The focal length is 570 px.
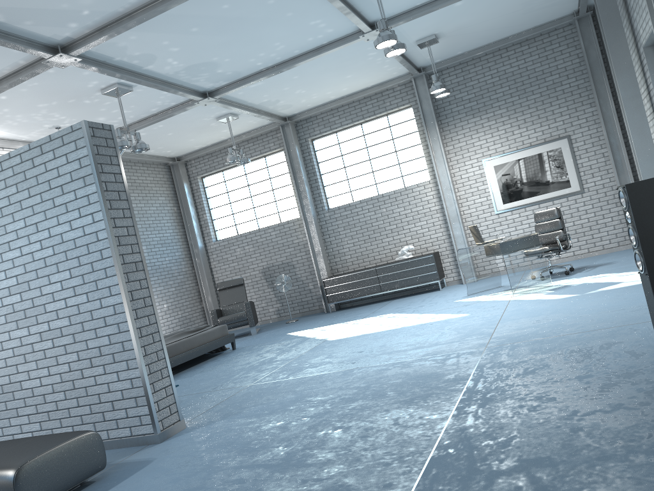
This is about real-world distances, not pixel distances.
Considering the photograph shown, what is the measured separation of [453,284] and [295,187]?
3637mm

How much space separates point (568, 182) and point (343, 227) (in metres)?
4.21

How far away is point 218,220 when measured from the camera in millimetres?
12700

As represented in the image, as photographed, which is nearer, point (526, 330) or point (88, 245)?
point (88, 245)

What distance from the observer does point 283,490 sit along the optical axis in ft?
9.01

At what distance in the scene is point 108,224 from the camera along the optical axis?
4273 millimetres

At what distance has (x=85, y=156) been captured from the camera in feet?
14.1

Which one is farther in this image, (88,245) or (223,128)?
(223,128)

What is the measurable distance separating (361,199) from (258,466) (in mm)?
8548

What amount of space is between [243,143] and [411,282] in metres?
4.71

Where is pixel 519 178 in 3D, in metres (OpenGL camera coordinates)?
(3.40, 1.18, -10.01)

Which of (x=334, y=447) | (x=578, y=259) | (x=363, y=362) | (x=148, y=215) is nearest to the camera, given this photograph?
(x=334, y=447)

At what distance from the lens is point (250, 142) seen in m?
12.0

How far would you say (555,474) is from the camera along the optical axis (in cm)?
223

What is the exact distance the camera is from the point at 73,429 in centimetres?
456

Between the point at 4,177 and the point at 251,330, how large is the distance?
632 cm

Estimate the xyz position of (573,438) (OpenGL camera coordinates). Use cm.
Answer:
(110, -86, -253)

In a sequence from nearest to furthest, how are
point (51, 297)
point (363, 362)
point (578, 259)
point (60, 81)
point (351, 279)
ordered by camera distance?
1. point (51, 297)
2. point (363, 362)
3. point (60, 81)
4. point (578, 259)
5. point (351, 279)

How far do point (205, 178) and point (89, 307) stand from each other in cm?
861

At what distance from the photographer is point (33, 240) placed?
180 inches

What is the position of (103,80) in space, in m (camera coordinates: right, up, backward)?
(-2.92, 2.16, -7.40)

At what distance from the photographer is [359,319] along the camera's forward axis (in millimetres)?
8816

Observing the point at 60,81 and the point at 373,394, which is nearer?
the point at 373,394
